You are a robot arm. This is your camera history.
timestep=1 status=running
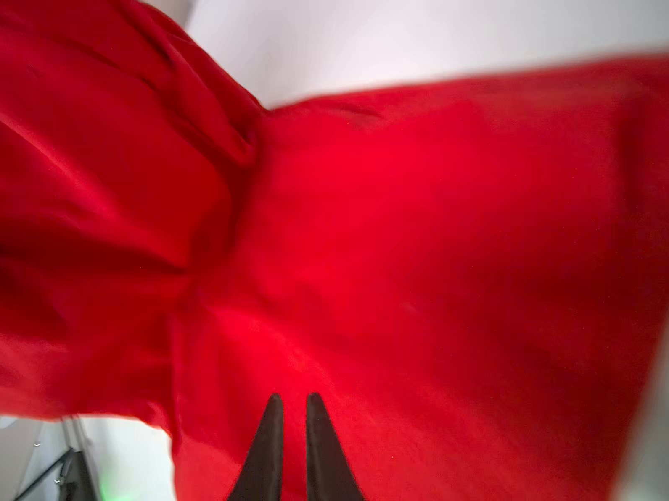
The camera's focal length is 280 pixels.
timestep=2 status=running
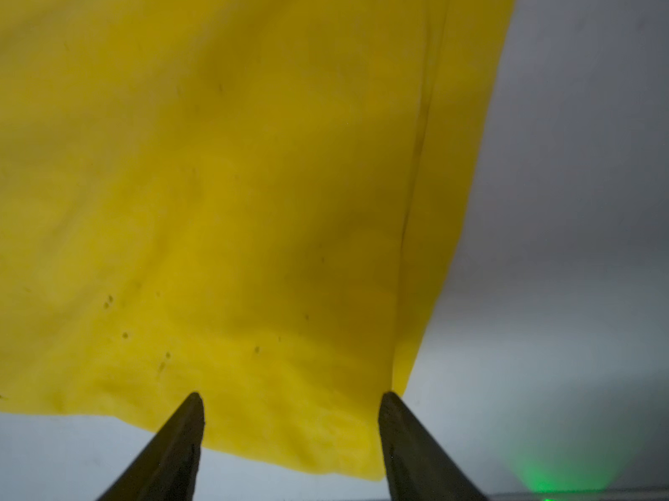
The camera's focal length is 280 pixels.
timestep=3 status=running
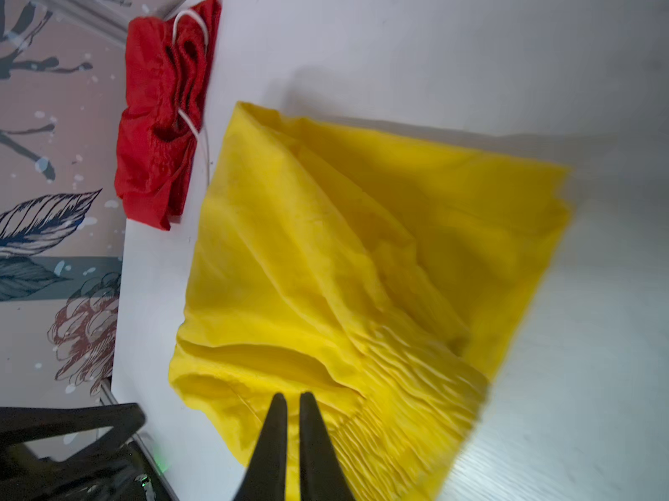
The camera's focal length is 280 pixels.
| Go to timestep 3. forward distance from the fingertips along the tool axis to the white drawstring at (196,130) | 35.7 cm |
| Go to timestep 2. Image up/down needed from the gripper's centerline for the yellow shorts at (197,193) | up |
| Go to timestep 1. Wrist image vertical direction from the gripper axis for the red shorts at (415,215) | up |
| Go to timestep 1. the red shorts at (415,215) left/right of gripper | right |
